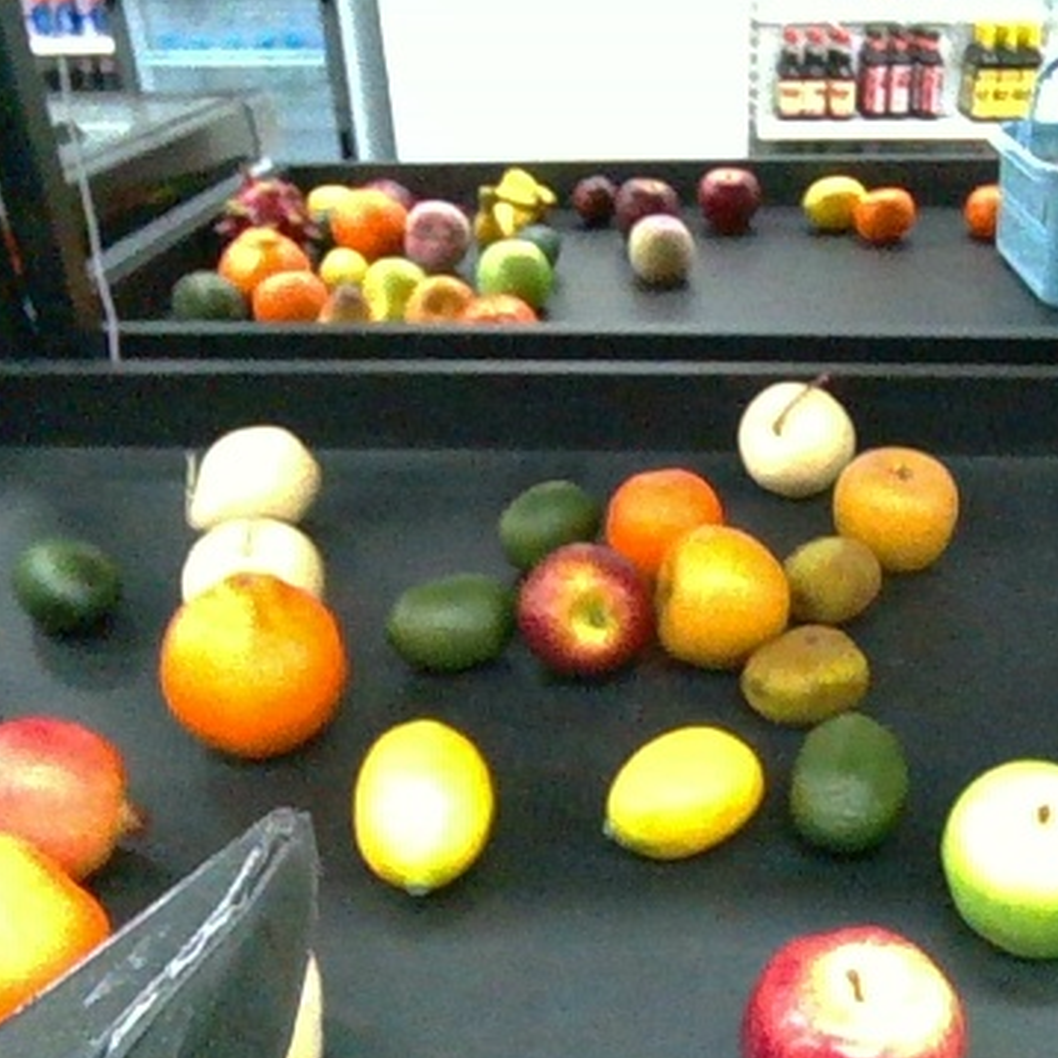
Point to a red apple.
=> (x=853, y=1038)
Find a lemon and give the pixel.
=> (x=422, y=800)
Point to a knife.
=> The camera can't see the knife from here.
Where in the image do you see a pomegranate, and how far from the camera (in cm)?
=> (x=36, y=788), 55.5 cm
